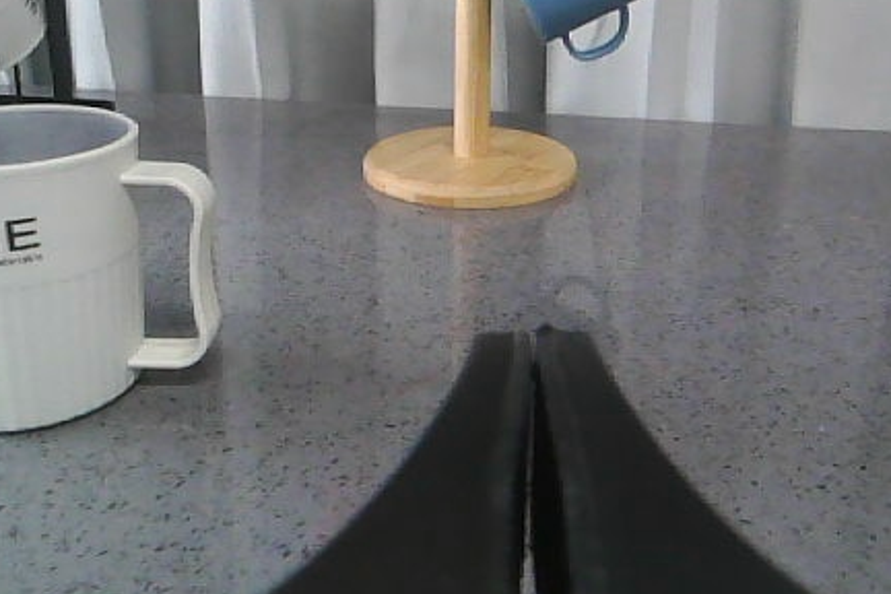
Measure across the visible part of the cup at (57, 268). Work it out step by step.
Physical span ≈ 11.8 cm
Endpoints: (32, 106), (81, 414)
Apparent span = √((81 - 32)² + (414 - 106)²) = 312 px
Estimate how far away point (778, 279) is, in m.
0.50
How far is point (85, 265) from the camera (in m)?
0.34
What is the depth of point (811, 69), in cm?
75.5
